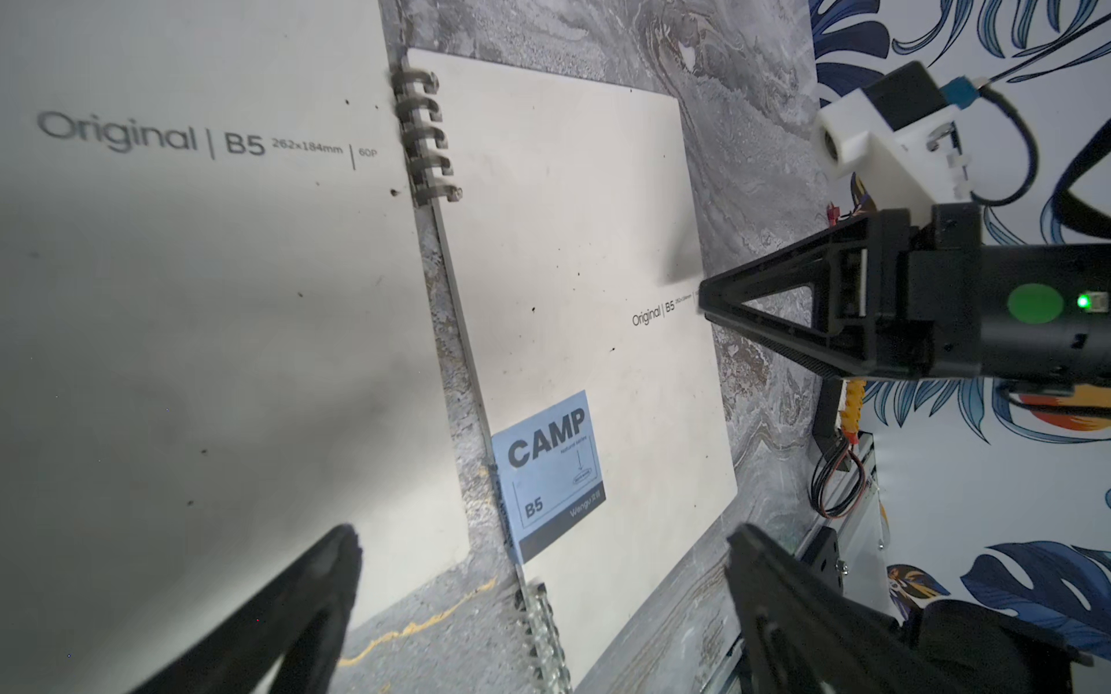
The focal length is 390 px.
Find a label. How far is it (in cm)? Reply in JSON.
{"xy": [545, 451], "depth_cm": 18.1}
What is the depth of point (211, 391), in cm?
10.8
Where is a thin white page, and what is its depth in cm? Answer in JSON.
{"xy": [569, 232], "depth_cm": 19.5}
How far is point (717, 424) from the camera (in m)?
0.277
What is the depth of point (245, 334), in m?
0.113
